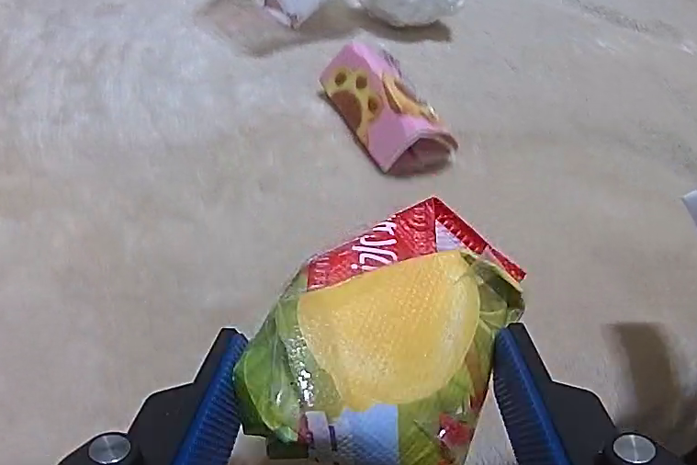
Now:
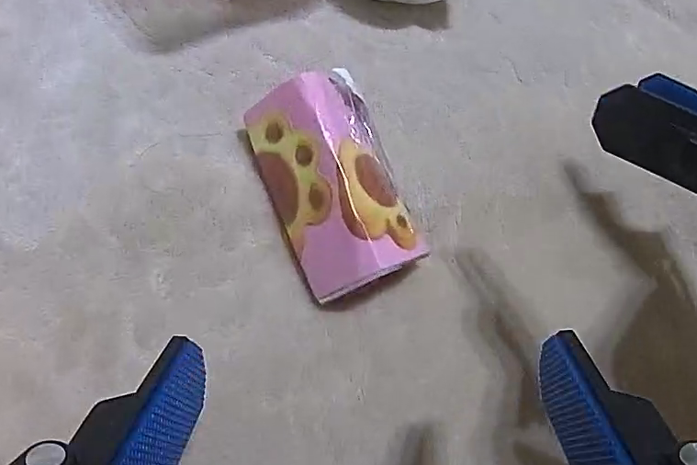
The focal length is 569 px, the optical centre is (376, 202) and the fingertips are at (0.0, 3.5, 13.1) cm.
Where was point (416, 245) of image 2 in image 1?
[443, 129]
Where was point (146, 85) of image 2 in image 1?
[252, 72]
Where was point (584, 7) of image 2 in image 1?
[560, 27]
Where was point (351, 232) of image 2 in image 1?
[397, 114]
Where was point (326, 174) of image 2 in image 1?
[376, 89]
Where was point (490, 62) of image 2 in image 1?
[488, 59]
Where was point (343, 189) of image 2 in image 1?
[389, 93]
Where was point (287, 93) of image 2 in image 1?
[345, 53]
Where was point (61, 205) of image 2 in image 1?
[206, 123]
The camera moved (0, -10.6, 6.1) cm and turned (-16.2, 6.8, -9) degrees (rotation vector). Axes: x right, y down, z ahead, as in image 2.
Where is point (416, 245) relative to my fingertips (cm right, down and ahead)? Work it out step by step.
Same point in image 1: (443, 129)
Lens distortion: small
Without the rotation = (443, 129) rotated by (16.2, -6.8, 9) degrees = (402, -36)
Parallax in y = -36 - 245 = -281 px
Pixels from centre = -36 - 202 = -238 px
Depth = (focal length * move down - pixels from centre * move ahead) / parallax = (569 * (-10.6) - (-238) * 6.1) / (-281) = (-6031.4 - (-1451.8)) / (-281) = -4579.6 / (-281) = 16.3 cm
Right of the camera = (x - centre x) * depth / focal length = (416 - 376) * 16.3 / 569 = 1.1 cm
Down from the camera = (y - centre y) * depth / focal length = (245 - 202) * 16.3 / 569 = 1.2 cm
From the fingertips = (right, down, depth) - fingertips = (1.1, 1.2, 16.3) - (0.0, 3.5, 13.1) = (1.1, -2.3, 3.2) cm
Between the fingers? no
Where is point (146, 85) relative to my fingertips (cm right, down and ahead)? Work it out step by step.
Same point in image 1: (252, 72)
Lens distortion: noticeable, but triangulation still works here
Without the rotation = (252, 72) rotated by (16.2, -6.8, 9) degrees = (198, -150)
Parallax in y = -150 - 85 = -235 px
Pixels from centre = -150 - 202 = -352 px
Depth = (focal length * move down - pixels from centre * move ahead) / parallax = (569 * (-10.6) - (-352) * 6.1) / (-235) = (-6031.4 - (-2147.2)) / (-235) = -3884.2 / (-235) = 16.5 cm
Right of the camera ~ -7.2 cm
Down from the camera ~ -3.6 cm
From the fingertips = (right, down, depth) - fingertips = (-7.2, -3.6, 16.5) - (0.0, 3.5, 13.1) = (-7.2, -7.1, 3.4) cm
Between the fingers? no
